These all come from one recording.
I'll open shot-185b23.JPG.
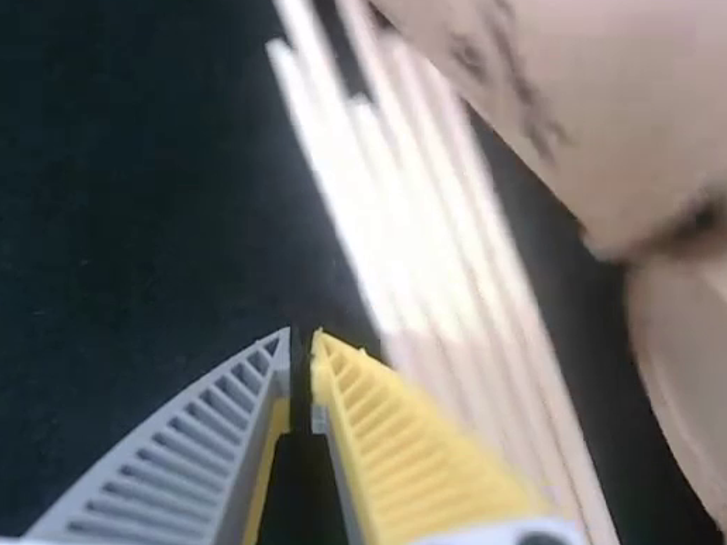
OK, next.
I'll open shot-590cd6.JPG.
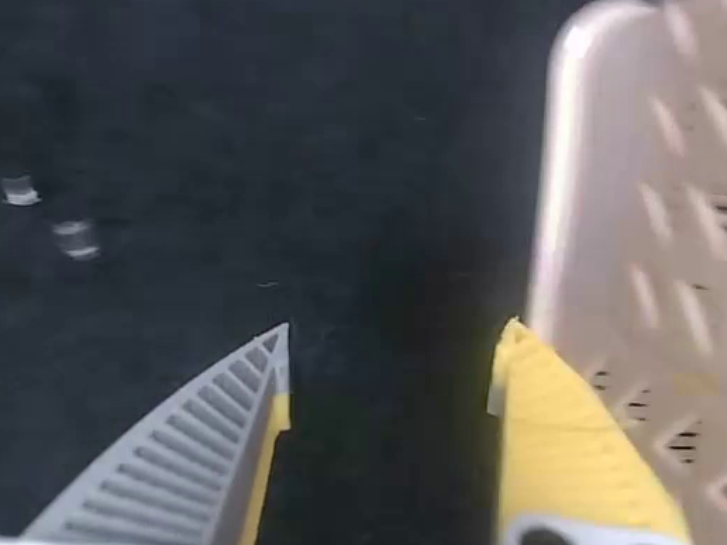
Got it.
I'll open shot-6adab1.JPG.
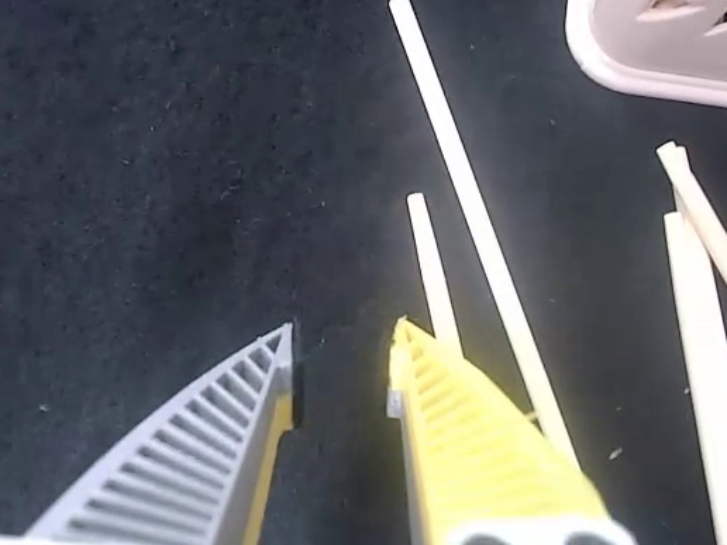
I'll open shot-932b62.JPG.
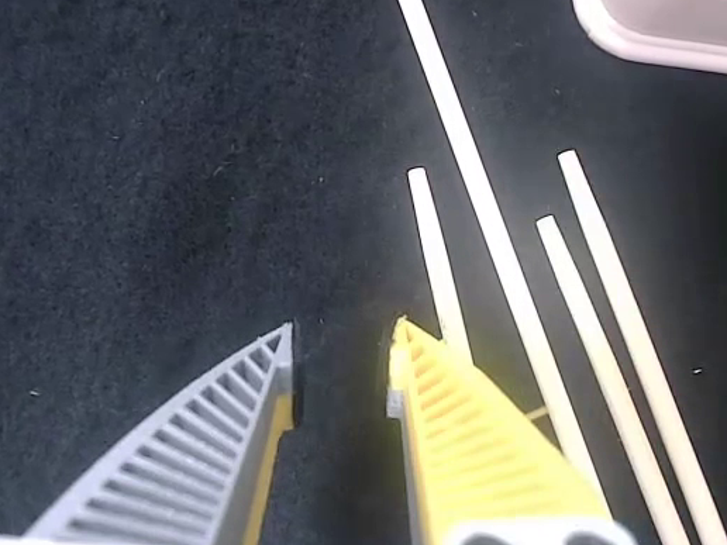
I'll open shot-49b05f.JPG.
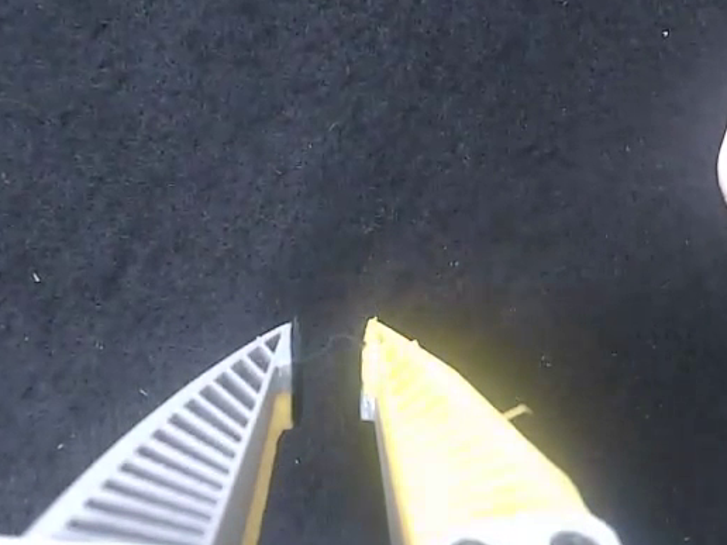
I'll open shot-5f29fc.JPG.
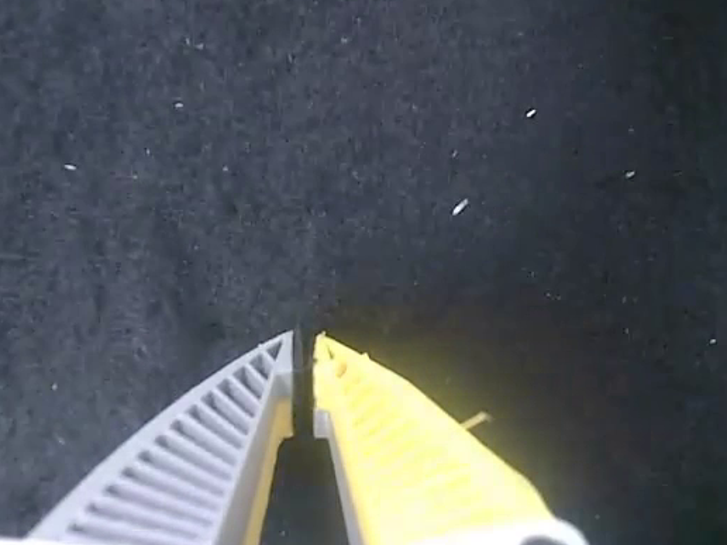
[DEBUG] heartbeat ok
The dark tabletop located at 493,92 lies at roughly thirteen centimetres from the camera.
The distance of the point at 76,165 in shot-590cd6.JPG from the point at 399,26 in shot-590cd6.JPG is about eight centimetres.
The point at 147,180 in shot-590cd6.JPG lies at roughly fourteen centimetres from the camera.
